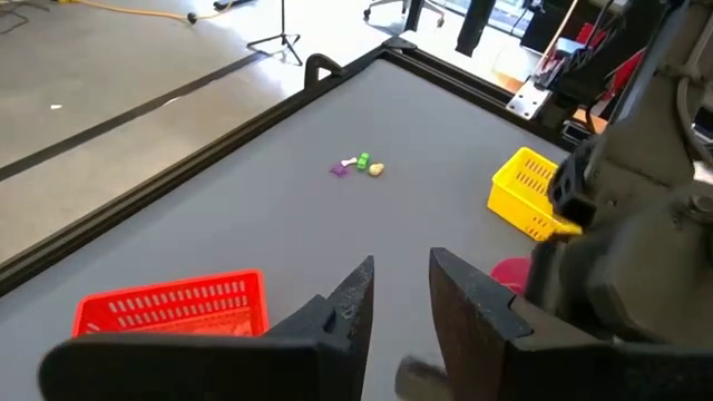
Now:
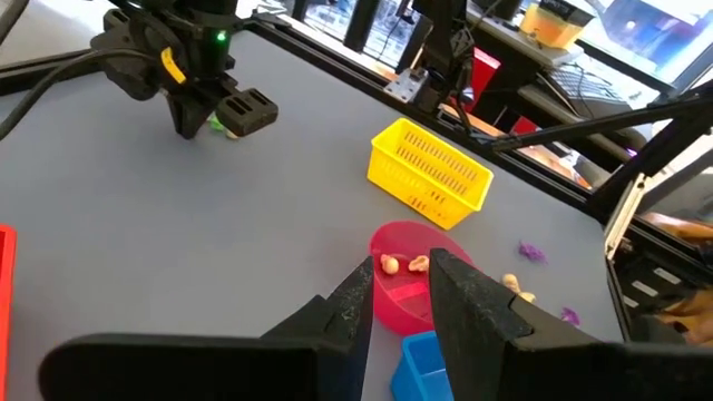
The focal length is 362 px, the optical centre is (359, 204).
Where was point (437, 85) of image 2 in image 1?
[563, 103]
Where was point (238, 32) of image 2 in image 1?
[372, 64]
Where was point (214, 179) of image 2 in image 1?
[363, 214]
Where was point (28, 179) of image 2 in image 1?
[250, 221]
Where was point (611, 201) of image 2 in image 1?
out of view
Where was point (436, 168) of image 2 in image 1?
hidden
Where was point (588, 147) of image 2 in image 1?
out of view
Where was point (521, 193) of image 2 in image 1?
hidden
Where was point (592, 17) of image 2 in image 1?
out of view
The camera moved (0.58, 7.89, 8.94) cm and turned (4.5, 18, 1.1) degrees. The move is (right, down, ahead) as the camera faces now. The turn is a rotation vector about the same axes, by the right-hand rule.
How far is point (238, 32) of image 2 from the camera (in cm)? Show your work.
Same point in image 1: (372, 64)
Lens distortion: small
With the camera's turn undone = (372, 64) rotated by (-4.5, -18, -1.1) degrees = (254, 92)
Parallax in y = 92 - 32 = 60 px
Pixels from centre = 92 - 204 = -112 px
Depth = (focal length * move down - pixels from centre * move ahead) / parallax = (362 * 7.89 - (-112) * 8.94) / 60 = (2856.18 - (-1001.28)) / 60 = 3857.46 / 60 = 64.3 cm
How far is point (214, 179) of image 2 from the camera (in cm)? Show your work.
Same point in image 1: (363, 214)
Lens distortion: small
With the camera's turn undone = (363, 214) rotated by (-4.5, -18, -1.1) degrees = (246, 245)
Parallax in y = 245 - 179 = 66 px
Pixels from centre = 245 - 204 = 41 px
Depth = (focal length * move down - pixels from centre * move ahead) / parallax = (362 * 7.89 - 41 * 8.94) / 66 = (2856.18 - 366.54) / 66 = 2489.64 / 66 = 37.7 cm
